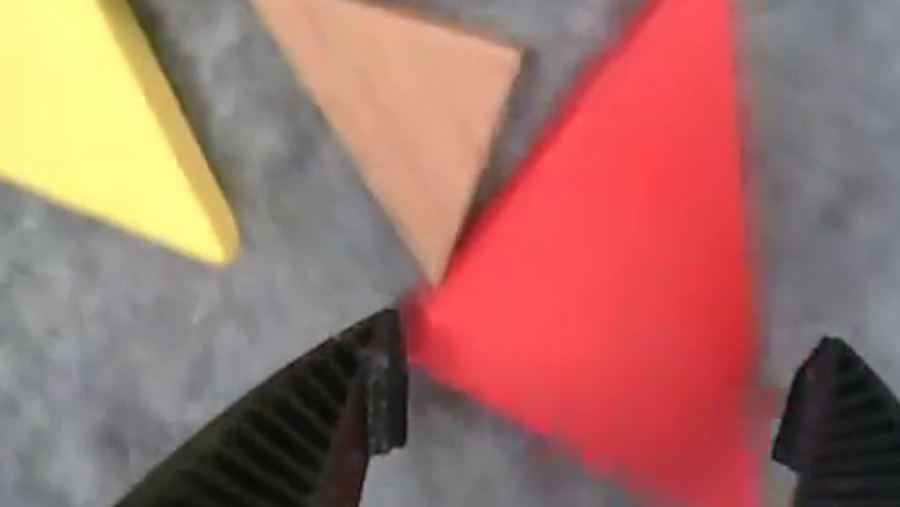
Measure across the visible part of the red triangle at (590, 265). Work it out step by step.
Real span: about 4.3 cm
Opposite edges: (442, 280), (751, 249)
Span in pixels = sqrt((751 - 442)^2 + (280 - 249)^2) = 311 px
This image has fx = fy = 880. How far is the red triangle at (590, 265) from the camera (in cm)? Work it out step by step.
Depth = focal length * real span / span in pixels = 880 * 4.3 / 311 = 12.2 cm
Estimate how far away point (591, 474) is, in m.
0.146
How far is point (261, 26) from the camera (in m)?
0.111
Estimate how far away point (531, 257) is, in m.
0.119
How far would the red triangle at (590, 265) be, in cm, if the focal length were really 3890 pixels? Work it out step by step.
Depth = focal length * real span / span in pixels = 3890 * 4.3 / 311 = 53.8 cm
